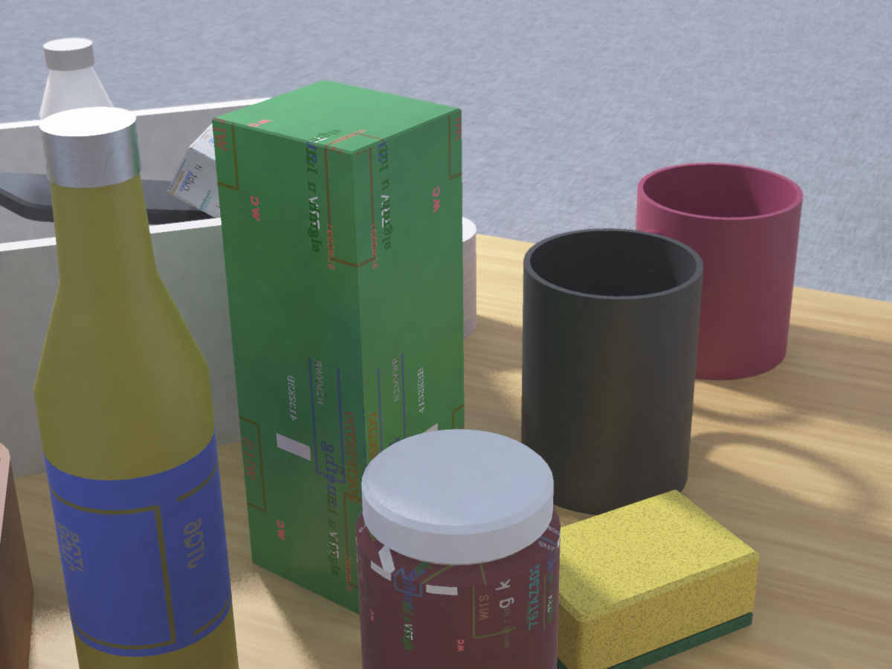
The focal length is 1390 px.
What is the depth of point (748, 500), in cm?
65.9
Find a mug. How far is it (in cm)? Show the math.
Pixel: (610, 363)
Endpoints: (522, 369), (695, 373)
Span in pixels = √((695 − 522)² + (373 − 369)²) = 173 px
Real span ≈ 8.0 cm
Distance = focal length × real span / span in pixels = 1390 × 8.0 / 173 = 64.3 cm
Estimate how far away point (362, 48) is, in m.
4.155
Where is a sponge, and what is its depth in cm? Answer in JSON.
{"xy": [650, 584], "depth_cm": 54.0}
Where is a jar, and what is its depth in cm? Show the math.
Pixel: (458, 555)
Endpoints: (356, 548), (559, 548)
Span in pixels = 559 − 356 = 203 px
Real span ≈ 6.7 cm
Distance = focal length × real span / span in pixels = 1390 × 6.7 / 203 = 45.9 cm
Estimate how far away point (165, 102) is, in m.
3.687
